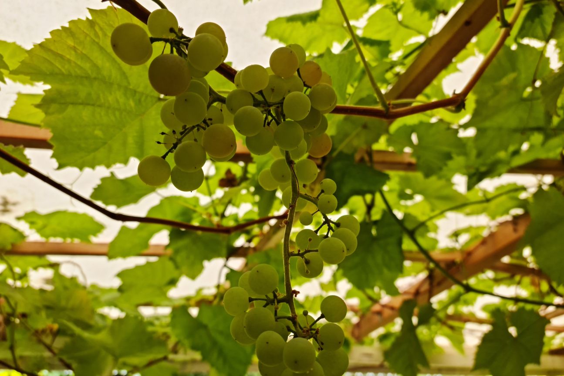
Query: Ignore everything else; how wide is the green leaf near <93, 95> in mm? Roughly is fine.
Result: roughly 89 millimeters
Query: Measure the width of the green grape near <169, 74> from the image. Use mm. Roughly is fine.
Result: roughly 17 millimeters
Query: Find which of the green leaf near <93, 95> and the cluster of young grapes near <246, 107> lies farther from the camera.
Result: the green leaf
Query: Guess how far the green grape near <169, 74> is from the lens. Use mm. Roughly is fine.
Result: roughly 230 millimeters
